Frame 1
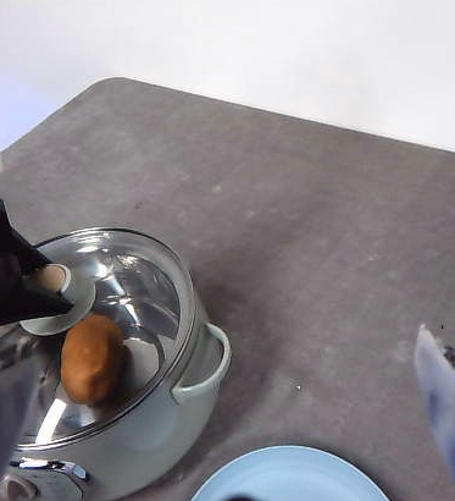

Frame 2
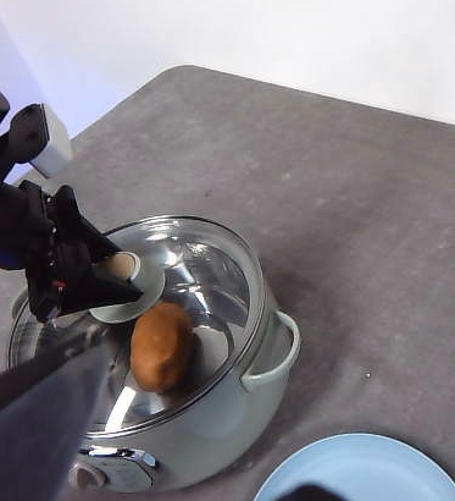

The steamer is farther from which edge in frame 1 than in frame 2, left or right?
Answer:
Right.
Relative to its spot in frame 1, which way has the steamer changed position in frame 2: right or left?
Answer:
Right.
